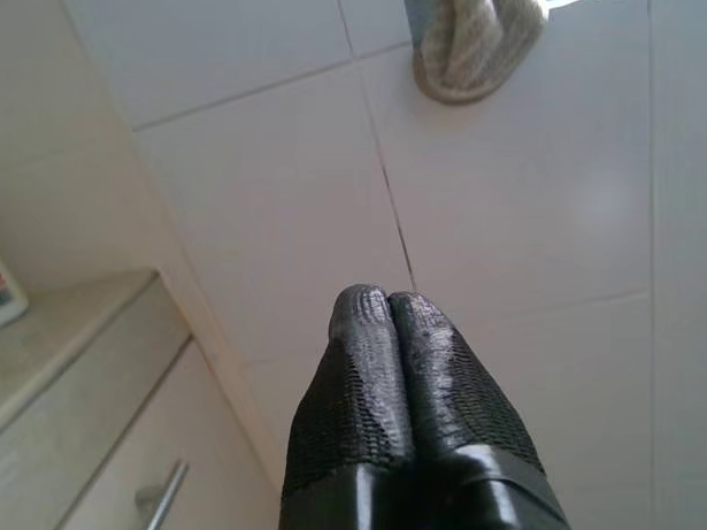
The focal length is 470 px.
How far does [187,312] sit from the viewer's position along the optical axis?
45.0 centimetres

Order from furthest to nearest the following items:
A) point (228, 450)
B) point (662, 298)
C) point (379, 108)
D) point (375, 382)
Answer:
point (228, 450) → point (662, 298) → point (379, 108) → point (375, 382)

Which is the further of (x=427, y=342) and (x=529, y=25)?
(x=529, y=25)

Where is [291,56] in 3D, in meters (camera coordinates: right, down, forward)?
(-0.045, -0.151, 0.334)

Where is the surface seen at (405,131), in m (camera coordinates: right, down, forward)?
(0.039, -0.101, 0.350)

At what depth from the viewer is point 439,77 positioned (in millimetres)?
298

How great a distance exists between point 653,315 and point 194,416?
0.425 metres

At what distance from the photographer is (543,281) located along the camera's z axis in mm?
402

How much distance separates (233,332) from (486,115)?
30.2cm

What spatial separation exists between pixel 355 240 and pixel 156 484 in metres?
0.248

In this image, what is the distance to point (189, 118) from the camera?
36.3 centimetres

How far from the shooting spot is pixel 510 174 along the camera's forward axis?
1.180 ft

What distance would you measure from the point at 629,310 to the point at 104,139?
473 millimetres

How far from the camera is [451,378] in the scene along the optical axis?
6.2cm

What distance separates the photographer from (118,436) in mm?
337

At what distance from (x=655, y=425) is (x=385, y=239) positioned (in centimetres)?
34.0

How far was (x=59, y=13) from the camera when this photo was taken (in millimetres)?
338

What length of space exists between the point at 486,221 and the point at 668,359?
227mm

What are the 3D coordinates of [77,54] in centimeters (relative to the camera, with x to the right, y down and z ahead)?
(-21.0, -16.0, 35.0)

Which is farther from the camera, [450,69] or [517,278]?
[517,278]

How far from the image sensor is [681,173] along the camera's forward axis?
13.84 inches

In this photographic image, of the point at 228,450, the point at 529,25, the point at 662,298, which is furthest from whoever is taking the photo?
the point at 228,450

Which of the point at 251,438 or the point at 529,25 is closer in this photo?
the point at 529,25
